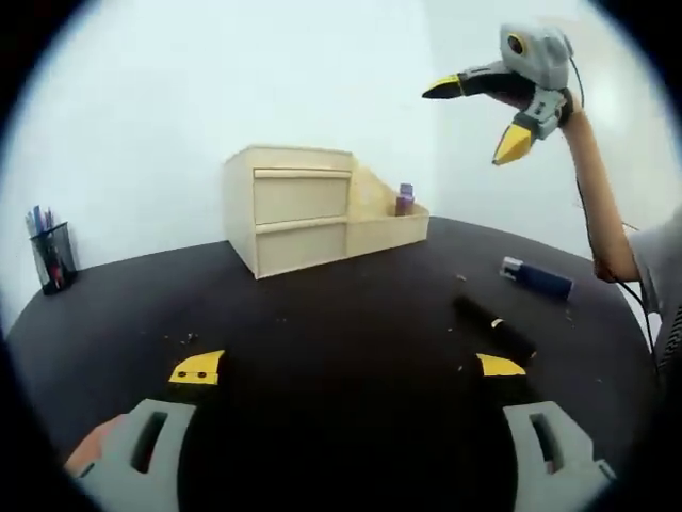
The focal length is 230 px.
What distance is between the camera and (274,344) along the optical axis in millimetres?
144

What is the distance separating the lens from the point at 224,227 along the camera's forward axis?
0.380m

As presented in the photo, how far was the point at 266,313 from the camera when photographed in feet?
0.592

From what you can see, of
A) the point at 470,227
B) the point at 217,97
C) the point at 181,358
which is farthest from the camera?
the point at 470,227

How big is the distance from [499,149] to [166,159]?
467 millimetres

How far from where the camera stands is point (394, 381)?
0.385 feet

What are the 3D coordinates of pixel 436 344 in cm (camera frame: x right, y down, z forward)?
(6.7, 6.5, 14.9)

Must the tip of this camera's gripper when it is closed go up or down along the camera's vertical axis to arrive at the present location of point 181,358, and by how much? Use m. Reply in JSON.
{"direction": "down", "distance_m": 0.020}

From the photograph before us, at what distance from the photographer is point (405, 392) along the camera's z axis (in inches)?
4.26

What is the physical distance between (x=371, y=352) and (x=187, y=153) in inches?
16.37

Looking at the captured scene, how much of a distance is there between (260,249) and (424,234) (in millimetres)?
326

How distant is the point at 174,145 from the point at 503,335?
0.521m

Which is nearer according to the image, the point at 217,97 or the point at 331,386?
the point at 331,386

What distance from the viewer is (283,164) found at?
22.3 cm

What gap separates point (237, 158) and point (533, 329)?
0.378 meters

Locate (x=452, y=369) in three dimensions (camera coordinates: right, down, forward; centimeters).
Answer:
(6.9, 7.4, 12.2)

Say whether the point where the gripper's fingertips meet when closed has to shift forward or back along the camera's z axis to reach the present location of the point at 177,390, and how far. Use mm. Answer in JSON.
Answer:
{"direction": "back", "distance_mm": 62}

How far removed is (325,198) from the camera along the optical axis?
0.891 feet

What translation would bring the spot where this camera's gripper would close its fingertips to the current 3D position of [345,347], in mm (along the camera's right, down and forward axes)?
(2, 12, 23)

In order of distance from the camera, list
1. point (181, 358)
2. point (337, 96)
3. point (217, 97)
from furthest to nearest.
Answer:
point (337, 96), point (217, 97), point (181, 358)

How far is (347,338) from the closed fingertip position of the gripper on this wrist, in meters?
0.033

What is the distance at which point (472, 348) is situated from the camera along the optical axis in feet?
0.458

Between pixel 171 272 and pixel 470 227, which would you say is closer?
pixel 171 272

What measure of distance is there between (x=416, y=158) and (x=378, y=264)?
1.738 feet

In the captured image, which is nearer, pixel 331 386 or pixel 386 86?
pixel 331 386

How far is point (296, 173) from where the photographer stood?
0.771 feet

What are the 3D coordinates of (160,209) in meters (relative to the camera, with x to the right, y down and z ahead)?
(-0.328, -0.082, 0.293)
